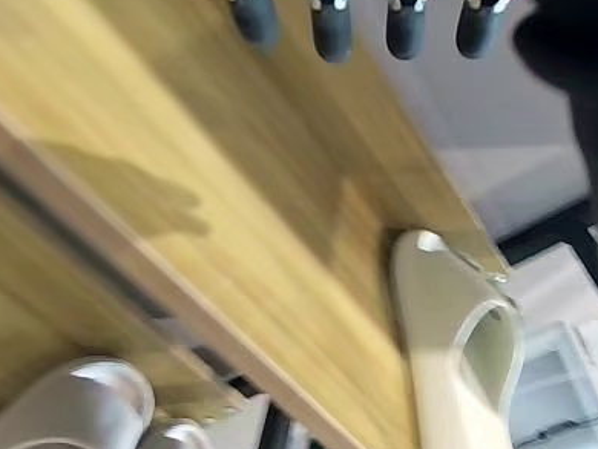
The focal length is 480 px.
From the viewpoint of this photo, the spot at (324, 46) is 7.3 inches away.
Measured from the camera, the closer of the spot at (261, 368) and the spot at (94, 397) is the spot at (261, 368).
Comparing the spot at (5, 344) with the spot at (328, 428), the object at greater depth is the spot at (5, 344).
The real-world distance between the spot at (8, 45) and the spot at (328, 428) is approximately 7.7 inches.
